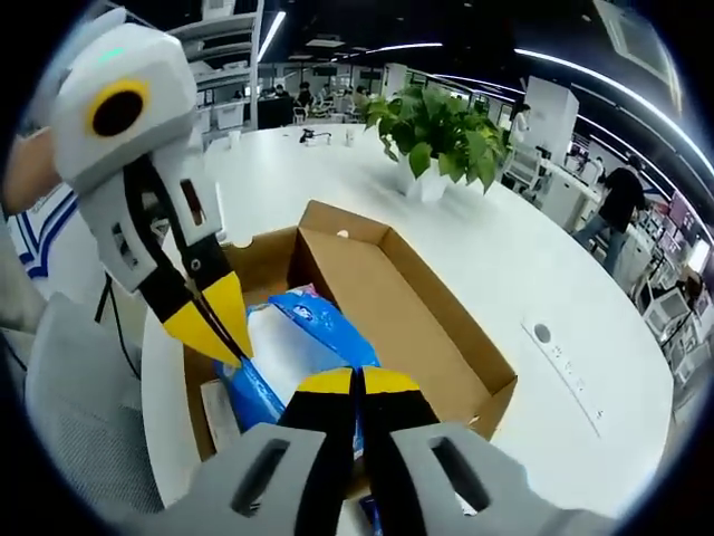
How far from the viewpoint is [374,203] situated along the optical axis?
0.554m

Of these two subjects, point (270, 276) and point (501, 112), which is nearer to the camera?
point (270, 276)

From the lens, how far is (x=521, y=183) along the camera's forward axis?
94.05 inches

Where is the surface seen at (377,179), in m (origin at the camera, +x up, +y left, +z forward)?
(0.256, -0.061, 0.676)

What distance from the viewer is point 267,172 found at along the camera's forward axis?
674 mm

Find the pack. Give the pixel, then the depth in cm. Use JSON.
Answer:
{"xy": [292, 335], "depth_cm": 13.3}

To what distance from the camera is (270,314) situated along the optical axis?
0.143 m

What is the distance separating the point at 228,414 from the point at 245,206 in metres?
0.480

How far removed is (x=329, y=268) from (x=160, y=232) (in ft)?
6.782

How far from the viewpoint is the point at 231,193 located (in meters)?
0.556

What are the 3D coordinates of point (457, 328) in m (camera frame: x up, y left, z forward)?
(-0.082, -0.126, 0.269)

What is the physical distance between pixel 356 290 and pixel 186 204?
186 millimetres

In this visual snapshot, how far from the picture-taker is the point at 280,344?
12.7cm

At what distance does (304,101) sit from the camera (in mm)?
4592

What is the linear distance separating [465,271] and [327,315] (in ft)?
1.082

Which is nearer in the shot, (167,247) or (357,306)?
(357,306)

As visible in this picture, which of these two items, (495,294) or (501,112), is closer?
(495,294)

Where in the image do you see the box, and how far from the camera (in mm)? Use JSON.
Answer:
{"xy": [391, 304], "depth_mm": 265}

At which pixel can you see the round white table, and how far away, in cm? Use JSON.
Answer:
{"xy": [558, 268], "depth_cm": 44.0}

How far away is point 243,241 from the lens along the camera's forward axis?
1.342ft

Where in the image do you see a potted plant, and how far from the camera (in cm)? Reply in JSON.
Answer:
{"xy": [441, 116], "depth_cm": 40.4}
